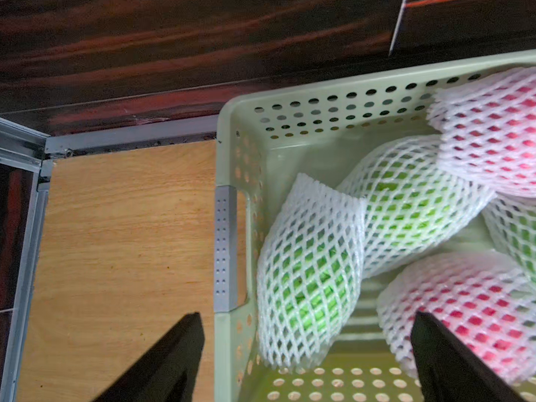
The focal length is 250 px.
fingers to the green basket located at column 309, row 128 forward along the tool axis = 6 in
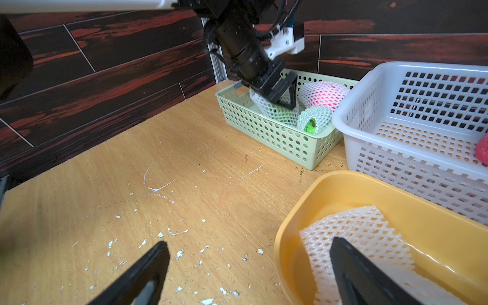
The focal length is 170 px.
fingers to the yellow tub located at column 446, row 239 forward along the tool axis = 3 in
